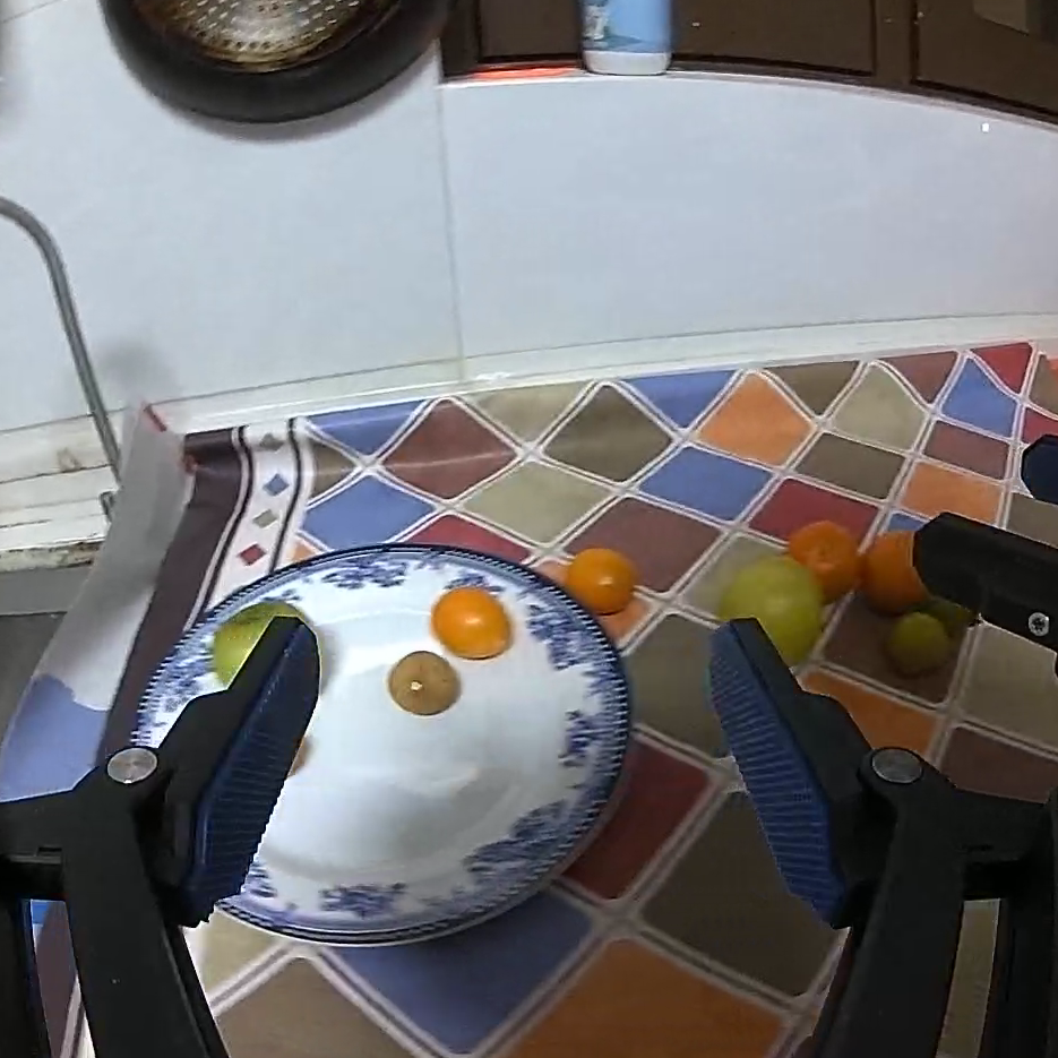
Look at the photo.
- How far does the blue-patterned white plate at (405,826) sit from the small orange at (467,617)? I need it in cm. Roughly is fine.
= 10
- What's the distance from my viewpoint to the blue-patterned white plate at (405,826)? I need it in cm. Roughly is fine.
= 23
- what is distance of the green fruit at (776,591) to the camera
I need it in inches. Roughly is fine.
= 11
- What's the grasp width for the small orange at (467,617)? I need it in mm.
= 35
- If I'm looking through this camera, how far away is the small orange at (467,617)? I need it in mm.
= 306
